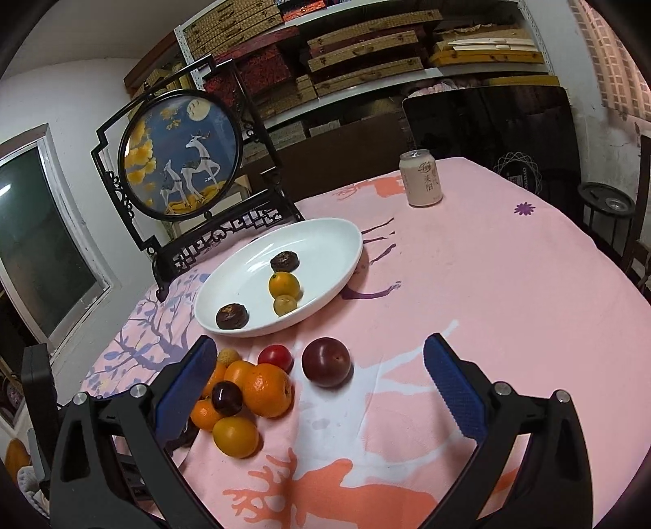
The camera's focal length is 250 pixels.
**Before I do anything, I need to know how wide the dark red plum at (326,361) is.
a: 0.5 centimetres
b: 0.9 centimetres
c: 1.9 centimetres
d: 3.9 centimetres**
d

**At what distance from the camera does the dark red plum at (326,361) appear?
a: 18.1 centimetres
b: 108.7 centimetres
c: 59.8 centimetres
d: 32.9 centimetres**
a

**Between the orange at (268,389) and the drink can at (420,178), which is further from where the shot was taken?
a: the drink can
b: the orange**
a

